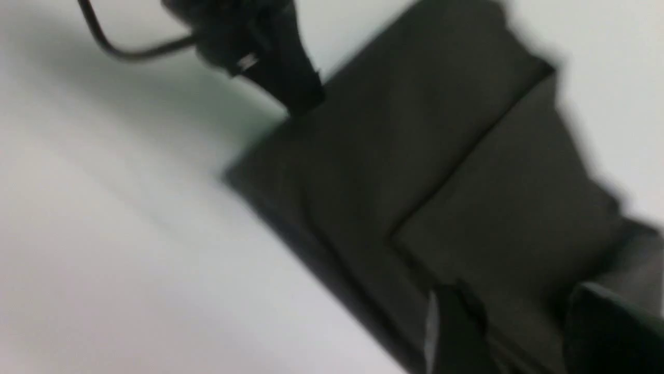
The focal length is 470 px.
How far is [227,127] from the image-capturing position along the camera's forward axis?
0.36m

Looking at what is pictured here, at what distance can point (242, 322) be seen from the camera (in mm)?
317

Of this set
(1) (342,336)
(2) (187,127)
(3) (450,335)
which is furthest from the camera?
(2) (187,127)

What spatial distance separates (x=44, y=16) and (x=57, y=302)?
250 millimetres

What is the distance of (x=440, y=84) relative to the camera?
382mm

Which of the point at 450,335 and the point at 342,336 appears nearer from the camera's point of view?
the point at 450,335

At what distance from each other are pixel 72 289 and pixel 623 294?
1.239 feet

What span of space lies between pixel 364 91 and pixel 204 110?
5.01 inches

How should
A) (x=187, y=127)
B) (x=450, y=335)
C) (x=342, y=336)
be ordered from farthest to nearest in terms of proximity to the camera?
(x=187, y=127) → (x=342, y=336) → (x=450, y=335)

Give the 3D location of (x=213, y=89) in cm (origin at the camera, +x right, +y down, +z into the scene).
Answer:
(-10.2, -8.5, 37.7)

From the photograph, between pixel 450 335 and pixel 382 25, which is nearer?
pixel 450 335

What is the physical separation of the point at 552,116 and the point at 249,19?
25.3 cm

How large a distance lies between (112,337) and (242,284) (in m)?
0.09

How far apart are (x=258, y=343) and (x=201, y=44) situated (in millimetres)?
189

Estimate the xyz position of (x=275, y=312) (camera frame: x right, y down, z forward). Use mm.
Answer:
(-44, 79, 319)

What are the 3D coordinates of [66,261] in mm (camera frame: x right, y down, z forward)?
(-193, 46, 332)

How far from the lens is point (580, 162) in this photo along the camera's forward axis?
1.170 feet

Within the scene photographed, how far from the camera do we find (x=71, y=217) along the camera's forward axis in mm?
342

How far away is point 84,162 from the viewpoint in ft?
1.17

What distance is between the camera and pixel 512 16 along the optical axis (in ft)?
1.33

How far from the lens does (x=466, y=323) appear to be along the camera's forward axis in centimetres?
8.9

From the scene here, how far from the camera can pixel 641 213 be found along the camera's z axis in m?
0.34
